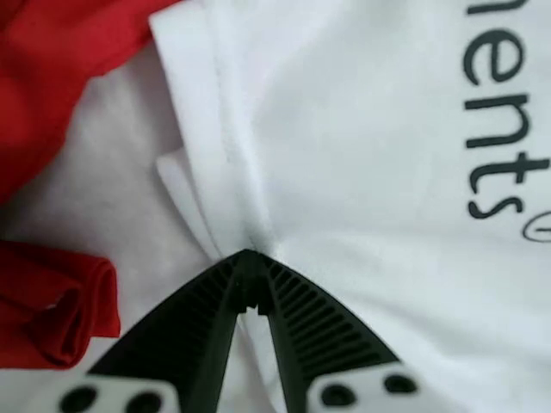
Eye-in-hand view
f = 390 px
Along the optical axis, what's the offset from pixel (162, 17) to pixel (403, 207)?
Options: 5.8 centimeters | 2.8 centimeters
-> 2.8 centimeters
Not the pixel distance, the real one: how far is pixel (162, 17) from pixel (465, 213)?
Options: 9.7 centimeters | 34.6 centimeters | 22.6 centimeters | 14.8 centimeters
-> 9.7 centimeters
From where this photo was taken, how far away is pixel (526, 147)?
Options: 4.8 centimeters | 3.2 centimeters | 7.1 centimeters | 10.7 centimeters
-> 10.7 centimeters
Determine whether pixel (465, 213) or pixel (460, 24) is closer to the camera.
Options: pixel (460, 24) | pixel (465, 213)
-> pixel (460, 24)
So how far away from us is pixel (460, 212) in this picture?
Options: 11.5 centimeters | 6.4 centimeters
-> 11.5 centimeters
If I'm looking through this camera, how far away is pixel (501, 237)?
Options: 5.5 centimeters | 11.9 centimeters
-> 11.9 centimeters
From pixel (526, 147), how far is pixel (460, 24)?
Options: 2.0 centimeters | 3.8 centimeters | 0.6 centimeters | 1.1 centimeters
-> 3.8 centimeters
